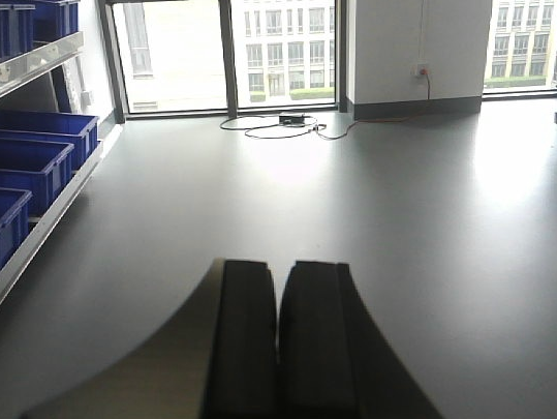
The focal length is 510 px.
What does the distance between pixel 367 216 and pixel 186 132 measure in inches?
63.73

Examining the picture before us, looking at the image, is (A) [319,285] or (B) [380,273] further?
(B) [380,273]

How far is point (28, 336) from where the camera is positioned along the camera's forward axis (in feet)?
5.134

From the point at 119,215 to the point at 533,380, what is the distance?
5.645 feet

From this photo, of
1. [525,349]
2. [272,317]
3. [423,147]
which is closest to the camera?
[272,317]

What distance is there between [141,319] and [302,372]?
1.667 metres

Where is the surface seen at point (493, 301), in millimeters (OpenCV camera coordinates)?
(675, 288, 1655)

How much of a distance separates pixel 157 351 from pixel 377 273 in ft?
5.832

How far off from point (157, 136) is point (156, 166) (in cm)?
53.1

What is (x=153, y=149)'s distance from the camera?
10.067 feet

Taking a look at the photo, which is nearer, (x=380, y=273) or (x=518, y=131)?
(x=380, y=273)

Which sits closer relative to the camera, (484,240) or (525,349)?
(525,349)

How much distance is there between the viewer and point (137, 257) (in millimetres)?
1989

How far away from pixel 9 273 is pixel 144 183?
3.657 ft

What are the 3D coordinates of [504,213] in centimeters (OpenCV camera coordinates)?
(94.7, 1.6, 218.8)

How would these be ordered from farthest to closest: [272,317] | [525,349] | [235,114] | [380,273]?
[235,114] → [380,273] → [525,349] → [272,317]

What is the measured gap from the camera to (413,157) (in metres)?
2.787

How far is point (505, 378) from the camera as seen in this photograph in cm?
136.8

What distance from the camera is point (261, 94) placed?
12.091 feet

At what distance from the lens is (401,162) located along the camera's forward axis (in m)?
2.722

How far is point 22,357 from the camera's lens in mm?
1490

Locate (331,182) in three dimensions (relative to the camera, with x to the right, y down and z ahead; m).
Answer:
(0.262, -0.133, 2.539)

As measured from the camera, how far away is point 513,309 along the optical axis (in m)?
1.617
